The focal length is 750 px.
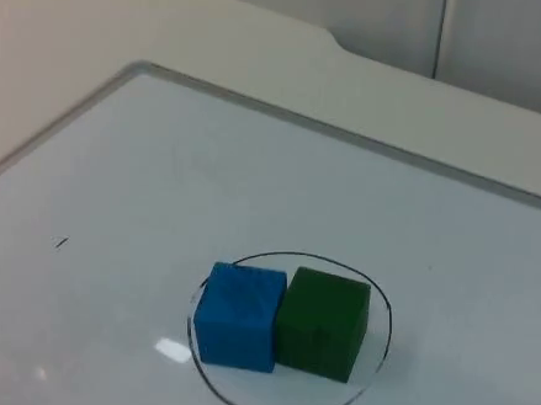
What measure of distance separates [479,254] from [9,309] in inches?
13.43

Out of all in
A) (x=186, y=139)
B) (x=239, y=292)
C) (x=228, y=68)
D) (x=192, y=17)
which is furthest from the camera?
(x=192, y=17)

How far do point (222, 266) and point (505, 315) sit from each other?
19.9 centimetres

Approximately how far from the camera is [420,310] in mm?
515

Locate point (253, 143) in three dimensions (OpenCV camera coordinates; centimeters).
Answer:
(-1.5, -5.2, 66.5)

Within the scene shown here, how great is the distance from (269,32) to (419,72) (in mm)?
163

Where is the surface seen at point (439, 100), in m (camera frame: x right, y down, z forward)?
(0.158, -0.096, 0.708)

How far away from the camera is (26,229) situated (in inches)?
23.41

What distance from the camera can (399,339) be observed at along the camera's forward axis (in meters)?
0.498

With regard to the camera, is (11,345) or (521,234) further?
(521,234)

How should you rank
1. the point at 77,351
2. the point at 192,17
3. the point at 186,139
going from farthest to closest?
the point at 192,17
the point at 186,139
the point at 77,351

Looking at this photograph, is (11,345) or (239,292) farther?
(11,345)

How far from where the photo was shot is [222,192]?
61.7 cm

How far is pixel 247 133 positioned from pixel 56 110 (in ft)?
0.595

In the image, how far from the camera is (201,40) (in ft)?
2.626

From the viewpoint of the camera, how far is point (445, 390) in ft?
1.528

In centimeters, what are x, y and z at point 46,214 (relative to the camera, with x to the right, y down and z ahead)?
(-17.7, 1.0, 60.6)

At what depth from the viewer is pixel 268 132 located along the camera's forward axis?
67.7cm

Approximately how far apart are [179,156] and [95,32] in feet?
0.778

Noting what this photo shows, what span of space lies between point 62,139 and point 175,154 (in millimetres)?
104

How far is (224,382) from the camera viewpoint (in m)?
0.477

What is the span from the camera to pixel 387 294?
52.7 centimetres

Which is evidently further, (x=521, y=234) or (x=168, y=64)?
(x=168, y=64)
